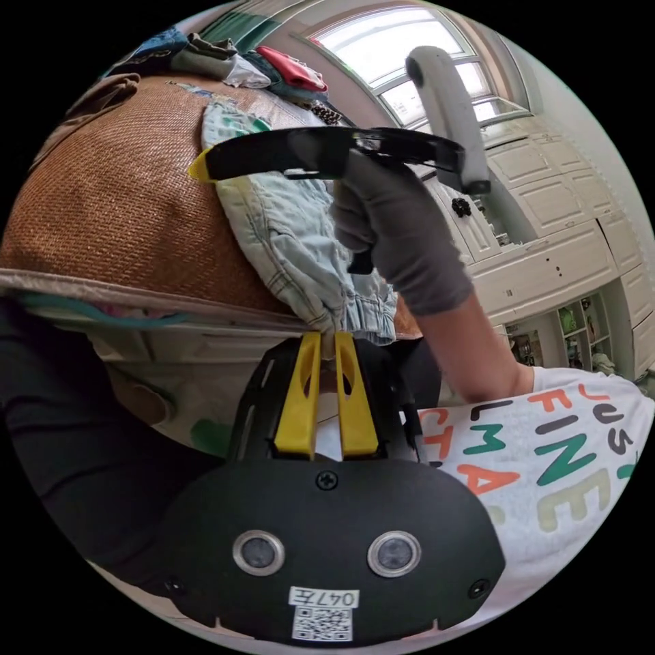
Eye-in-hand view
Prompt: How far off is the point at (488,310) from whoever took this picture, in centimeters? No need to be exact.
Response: It's 133 cm away.

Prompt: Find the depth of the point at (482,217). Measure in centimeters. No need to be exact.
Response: 128 cm.

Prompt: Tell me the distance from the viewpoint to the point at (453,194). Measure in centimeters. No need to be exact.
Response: I'd say 144 cm.

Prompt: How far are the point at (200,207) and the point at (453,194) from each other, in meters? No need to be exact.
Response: It's about 2.34 m.

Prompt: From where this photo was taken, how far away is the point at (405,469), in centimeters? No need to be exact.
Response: That's 5 cm.

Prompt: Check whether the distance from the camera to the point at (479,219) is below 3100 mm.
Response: yes

